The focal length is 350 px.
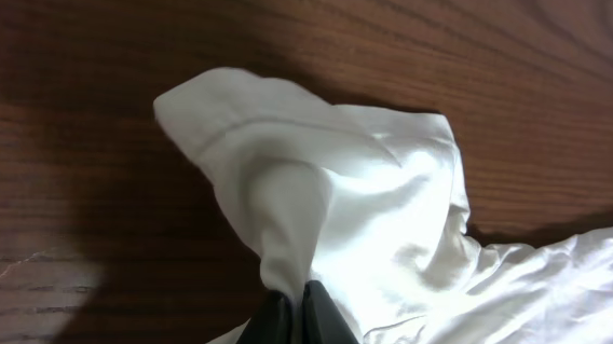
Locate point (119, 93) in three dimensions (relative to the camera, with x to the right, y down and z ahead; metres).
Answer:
(-0.071, -0.030, 0.131)

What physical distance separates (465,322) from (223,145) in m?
0.172

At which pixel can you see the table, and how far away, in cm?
[46,141], 12.2 cm

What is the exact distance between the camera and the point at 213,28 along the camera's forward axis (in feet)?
0.472

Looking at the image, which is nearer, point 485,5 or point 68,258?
point 68,258

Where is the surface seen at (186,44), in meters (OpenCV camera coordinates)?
(-0.049, -0.051, 0.140)

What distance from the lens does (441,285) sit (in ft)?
0.597

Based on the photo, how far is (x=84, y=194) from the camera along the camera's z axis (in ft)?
0.418

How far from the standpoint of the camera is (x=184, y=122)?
0.136 meters

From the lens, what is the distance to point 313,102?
156mm

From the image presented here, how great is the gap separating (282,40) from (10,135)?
11.0 centimetres

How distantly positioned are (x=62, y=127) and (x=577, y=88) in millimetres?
303

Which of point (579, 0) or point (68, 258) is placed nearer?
point (68, 258)

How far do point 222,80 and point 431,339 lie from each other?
0.572ft

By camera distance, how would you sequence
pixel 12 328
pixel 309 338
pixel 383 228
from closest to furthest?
pixel 309 338 < pixel 12 328 < pixel 383 228

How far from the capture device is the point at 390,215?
0.165 metres

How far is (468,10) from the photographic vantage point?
20.0cm

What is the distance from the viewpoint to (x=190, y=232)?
0.471 ft
